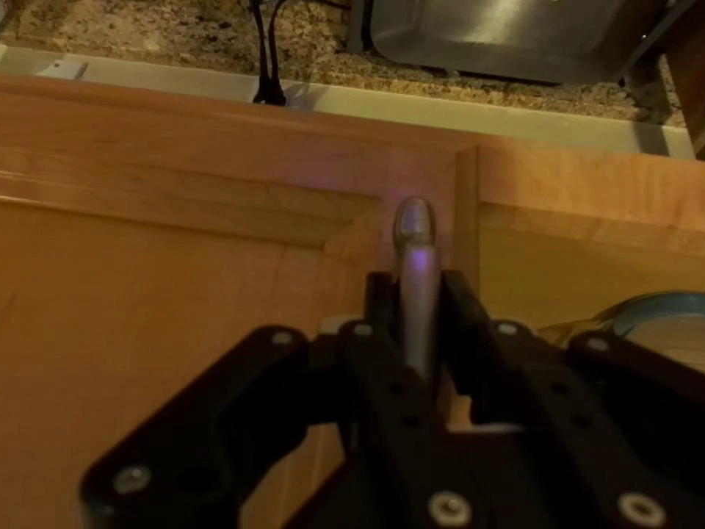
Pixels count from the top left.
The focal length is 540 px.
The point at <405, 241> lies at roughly nineteen centimetres from the camera.
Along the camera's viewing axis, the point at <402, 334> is sixteen centimetres out.
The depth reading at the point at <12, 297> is nineteen centimetres.
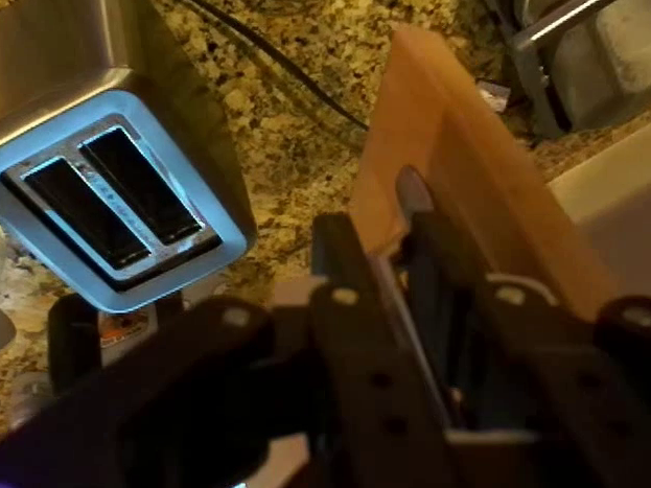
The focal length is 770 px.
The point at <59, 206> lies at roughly sixty-four centimetres from the camera.
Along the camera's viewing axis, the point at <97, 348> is ninety-five centimetres out.
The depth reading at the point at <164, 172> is sixty-four centimetres.
